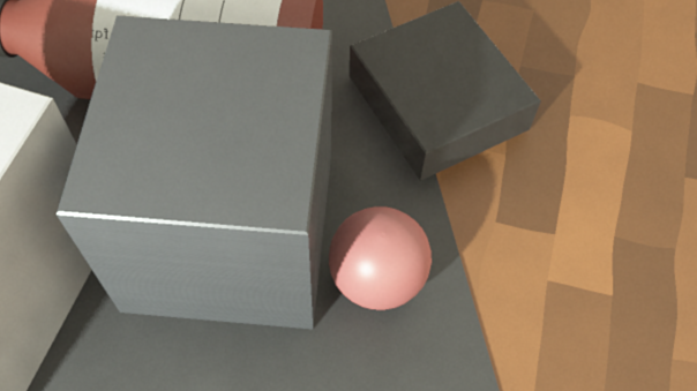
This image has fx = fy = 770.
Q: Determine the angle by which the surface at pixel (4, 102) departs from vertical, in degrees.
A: 90
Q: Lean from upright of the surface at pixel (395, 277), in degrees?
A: 41
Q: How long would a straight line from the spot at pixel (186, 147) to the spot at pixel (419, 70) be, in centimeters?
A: 14
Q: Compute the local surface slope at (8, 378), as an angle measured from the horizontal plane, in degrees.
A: 90
